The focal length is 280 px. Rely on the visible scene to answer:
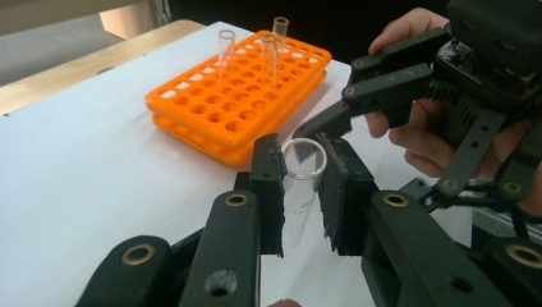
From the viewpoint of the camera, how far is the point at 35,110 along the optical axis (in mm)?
331

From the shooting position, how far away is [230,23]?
4.355 ft

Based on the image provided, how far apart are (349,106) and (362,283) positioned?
0.15m

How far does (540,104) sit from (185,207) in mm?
251

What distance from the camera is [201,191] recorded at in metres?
0.27

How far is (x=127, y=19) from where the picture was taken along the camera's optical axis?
5.822ft

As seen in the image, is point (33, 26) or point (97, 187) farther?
point (33, 26)

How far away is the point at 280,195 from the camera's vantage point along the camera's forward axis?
81 mm

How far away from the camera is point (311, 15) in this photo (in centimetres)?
107.9

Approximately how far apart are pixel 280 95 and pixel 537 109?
0.736ft

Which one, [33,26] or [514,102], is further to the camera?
[33,26]

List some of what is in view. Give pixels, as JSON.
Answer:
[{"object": "glass tube", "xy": [301, 186]}]

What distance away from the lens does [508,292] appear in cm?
5.5

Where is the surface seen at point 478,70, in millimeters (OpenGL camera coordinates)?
(102, 41, -136)

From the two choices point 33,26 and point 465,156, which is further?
point 33,26

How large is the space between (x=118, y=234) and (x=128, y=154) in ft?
0.32

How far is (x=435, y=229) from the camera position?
0.203 feet

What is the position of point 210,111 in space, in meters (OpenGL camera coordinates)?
(-0.061, 0.042, -0.281)
